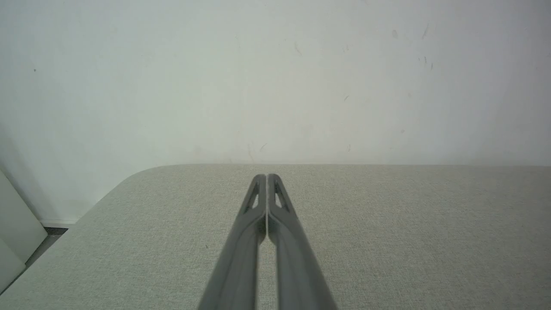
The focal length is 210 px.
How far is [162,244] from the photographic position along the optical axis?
265mm

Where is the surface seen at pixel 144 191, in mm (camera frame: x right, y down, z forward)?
(-239, 79, 388)

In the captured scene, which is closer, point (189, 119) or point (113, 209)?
point (113, 209)

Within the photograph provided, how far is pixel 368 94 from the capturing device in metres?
0.479

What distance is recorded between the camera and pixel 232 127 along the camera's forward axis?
1.730 ft

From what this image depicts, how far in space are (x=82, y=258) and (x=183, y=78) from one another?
14.68 inches

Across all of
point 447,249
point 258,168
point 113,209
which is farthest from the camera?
point 258,168

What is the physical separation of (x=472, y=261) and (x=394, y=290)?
0.102 m

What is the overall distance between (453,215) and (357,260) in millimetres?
164

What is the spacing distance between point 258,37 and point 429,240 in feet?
1.448

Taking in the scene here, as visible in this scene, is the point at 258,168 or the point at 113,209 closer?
the point at 113,209

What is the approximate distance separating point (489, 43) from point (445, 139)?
0.227 metres

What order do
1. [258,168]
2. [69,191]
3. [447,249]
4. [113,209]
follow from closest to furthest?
[447,249] < [113,209] < [258,168] < [69,191]

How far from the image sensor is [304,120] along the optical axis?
51.3cm

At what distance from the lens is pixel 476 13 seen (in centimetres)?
39.0

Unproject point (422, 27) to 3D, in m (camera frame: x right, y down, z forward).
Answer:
(0.297, -0.245, 0.408)

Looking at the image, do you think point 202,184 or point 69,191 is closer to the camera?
point 202,184

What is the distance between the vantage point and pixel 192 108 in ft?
1.661

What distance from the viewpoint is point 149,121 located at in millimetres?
524

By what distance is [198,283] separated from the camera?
21.6cm

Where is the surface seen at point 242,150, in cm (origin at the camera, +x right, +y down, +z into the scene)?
(-8.2, 0.3, 55.9)

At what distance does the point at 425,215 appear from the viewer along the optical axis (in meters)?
0.285

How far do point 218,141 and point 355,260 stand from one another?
420 mm
